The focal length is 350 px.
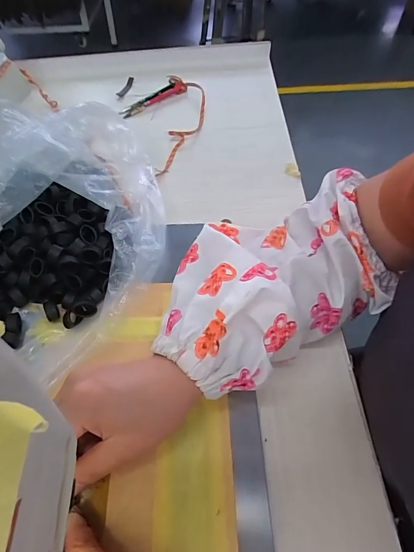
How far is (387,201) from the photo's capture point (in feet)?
0.84

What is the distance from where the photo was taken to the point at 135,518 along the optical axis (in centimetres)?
23.1

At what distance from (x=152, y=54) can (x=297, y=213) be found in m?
0.42

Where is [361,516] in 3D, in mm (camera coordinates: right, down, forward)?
(98, 154, 241)

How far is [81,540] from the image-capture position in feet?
0.68

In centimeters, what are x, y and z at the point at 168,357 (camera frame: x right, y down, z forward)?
(-2.7, 5.4, 23.6)

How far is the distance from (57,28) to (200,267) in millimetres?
2662

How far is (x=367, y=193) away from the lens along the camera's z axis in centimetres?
29.1

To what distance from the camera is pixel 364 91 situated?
2181 millimetres

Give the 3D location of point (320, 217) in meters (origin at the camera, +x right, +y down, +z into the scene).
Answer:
(0.084, -0.045, 0.273)

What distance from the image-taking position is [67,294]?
312 millimetres

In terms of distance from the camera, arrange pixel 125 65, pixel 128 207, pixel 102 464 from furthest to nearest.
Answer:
pixel 125 65 > pixel 128 207 > pixel 102 464

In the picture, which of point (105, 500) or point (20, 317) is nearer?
point (105, 500)

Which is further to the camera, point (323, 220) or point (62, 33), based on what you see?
point (62, 33)

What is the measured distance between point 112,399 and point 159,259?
15.5cm

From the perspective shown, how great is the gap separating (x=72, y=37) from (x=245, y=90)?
241.0 centimetres

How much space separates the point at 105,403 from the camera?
0.21 m

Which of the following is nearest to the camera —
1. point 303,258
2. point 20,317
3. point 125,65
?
point 303,258

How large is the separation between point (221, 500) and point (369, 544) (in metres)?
0.09

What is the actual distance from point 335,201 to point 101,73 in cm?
47.3

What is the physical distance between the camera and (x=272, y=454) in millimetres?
261

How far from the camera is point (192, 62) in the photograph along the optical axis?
56.2cm

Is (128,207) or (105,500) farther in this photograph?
(128,207)
